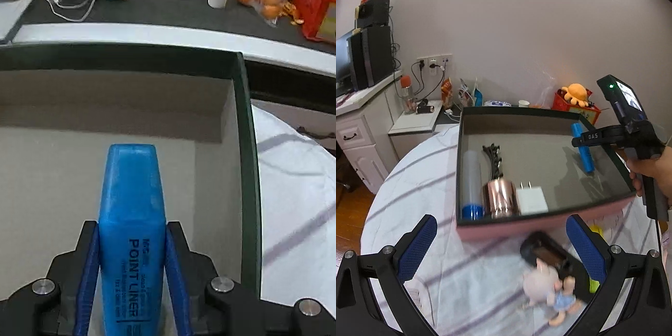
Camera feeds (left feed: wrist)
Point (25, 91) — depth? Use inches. 6.6 in
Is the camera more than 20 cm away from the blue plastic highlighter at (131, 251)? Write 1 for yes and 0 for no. 0
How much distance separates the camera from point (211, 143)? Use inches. 7.0 in
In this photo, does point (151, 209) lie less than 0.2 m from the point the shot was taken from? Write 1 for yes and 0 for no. 1
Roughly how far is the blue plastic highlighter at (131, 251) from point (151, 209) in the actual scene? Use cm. 1.7 cm
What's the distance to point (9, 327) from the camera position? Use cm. 5.5 cm
